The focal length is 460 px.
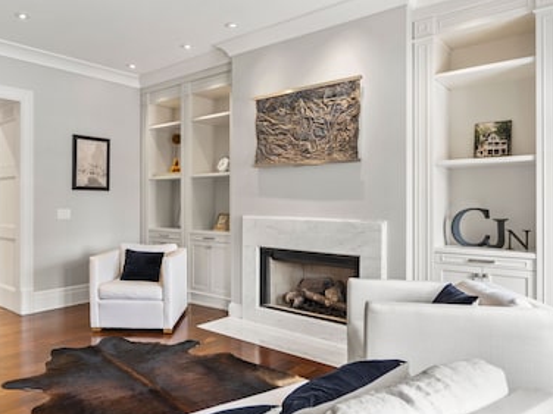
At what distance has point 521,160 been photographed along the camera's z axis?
3.34 meters

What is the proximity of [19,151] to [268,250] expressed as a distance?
9.12 feet

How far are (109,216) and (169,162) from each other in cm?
110

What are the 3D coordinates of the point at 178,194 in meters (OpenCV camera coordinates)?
(-1.32, -0.17, 6.03)

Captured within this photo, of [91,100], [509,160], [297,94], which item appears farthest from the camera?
[91,100]

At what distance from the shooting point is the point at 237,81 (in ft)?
15.2

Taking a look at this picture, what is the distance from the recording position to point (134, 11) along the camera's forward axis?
12.1ft

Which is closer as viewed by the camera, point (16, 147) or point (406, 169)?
point (406, 169)

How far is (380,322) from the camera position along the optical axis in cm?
211

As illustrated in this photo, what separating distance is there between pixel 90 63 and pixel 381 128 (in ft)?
11.0

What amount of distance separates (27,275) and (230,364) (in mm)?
2639

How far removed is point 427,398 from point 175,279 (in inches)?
134

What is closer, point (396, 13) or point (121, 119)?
point (396, 13)

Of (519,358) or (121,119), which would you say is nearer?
(519,358)

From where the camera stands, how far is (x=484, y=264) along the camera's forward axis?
347 cm

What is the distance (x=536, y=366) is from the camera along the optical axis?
1912 millimetres

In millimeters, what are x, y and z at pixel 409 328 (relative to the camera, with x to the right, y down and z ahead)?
(552, 519, 2083)

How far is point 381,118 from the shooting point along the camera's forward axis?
3772 mm

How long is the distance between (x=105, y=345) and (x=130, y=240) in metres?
2.22

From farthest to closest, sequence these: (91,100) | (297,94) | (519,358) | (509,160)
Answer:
(91,100), (297,94), (509,160), (519,358)

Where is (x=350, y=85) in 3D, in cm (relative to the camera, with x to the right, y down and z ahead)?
(58, -99, 389)

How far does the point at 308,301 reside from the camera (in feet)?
14.3

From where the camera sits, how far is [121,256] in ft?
14.9
